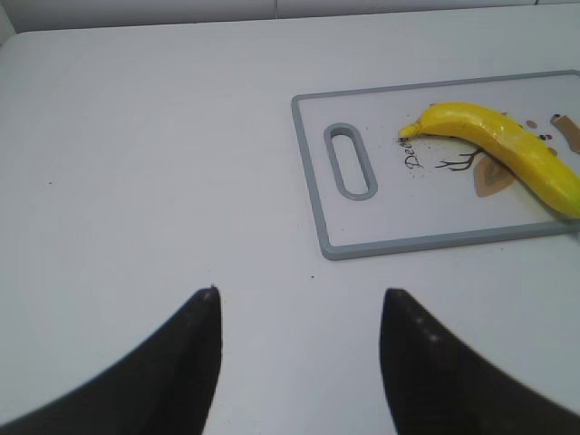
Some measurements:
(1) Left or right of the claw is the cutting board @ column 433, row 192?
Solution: right
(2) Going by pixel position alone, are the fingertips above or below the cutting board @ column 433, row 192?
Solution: below
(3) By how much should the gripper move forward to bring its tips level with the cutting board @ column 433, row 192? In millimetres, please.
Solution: roughly 310 mm
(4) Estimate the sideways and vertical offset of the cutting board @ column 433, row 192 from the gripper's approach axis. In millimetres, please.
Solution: 133 mm to the right, 68 mm down
